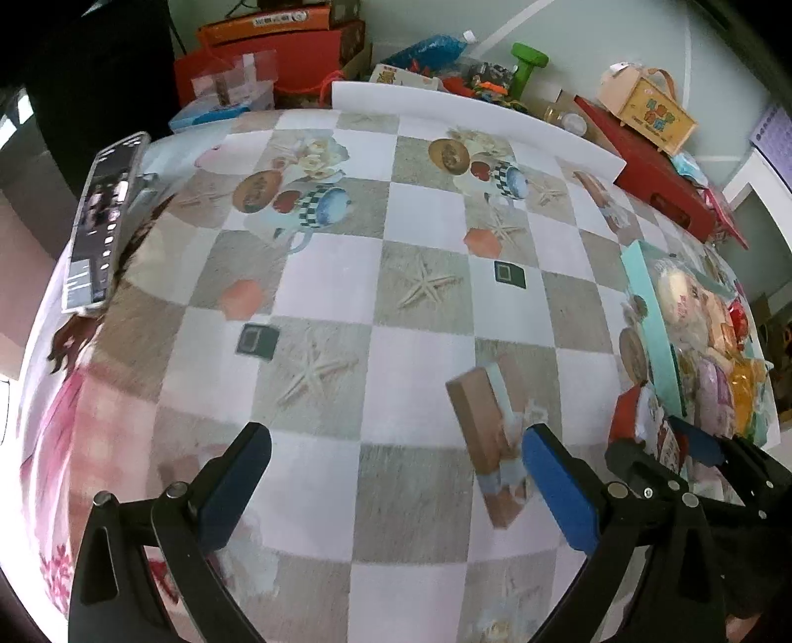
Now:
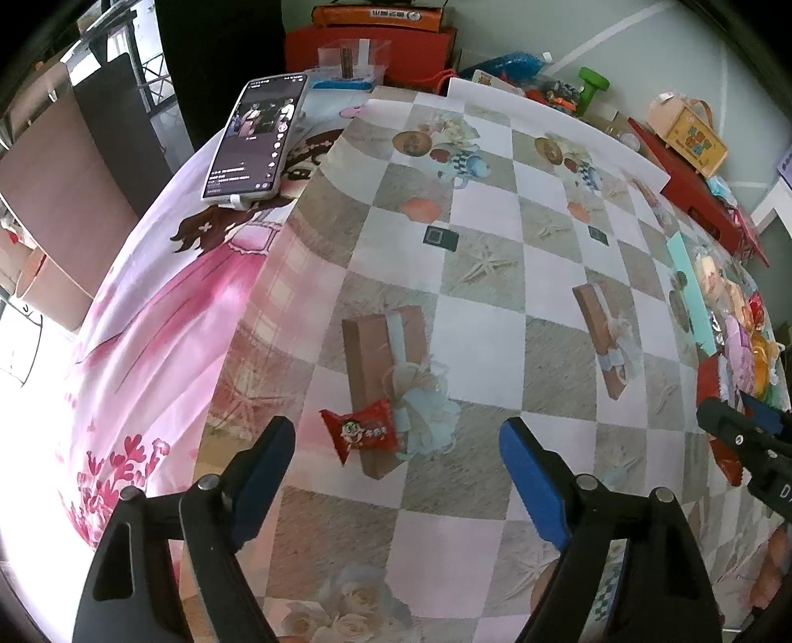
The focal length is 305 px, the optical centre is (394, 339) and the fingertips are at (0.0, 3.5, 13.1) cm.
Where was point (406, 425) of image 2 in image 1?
[230, 567]
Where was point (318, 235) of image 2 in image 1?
[126, 368]
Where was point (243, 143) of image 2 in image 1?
[87, 239]
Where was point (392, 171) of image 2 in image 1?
[220, 244]
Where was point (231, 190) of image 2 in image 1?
[80, 301]
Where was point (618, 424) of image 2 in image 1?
[506, 556]
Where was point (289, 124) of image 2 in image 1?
[122, 208]
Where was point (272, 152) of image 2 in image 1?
[105, 250]
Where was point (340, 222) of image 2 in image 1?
[151, 341]
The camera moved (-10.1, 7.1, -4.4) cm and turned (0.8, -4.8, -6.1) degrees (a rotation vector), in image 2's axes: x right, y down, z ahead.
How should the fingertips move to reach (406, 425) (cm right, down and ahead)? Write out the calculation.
Same point in image 1: (230, 567)
Lens distortion: too large to triangulate
Estimated depth ≈ 16.3 cm
Right of the camera = (x − centre x) × depth / focal length = (406 − 394) × 16.3 / 305 = 0.6 cm
Down from the camera = (y − centre y) × depth / focal length = (425 − 339) × 16.3 / 305 = 4.6 cm
From the fingertips = (right, down, depth) − fingertips = (0.6, 4.6, 16.3) − (0.0, 3.5, 13.1) = (0.6, 1.1, 3.2) cm
Would closing now pinch that exact spot? no
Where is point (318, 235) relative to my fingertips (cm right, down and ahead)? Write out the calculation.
Same point in image 1: (126, 368)
Lens distortion: too large to triangulate
Estimated depth ≈ 18.8 cm
Right of the camera ≈ -5.0 cm
Down from the camera ≈ -6.9 cm
From the fingertips = (right, down, depth) − fingertips = (-5.0, -6.9, 18.8) − (0.0, 3.5, 13.1) = (-5.0, -10.4, 5.7) cm
Would closing now pinch that exact spot? no
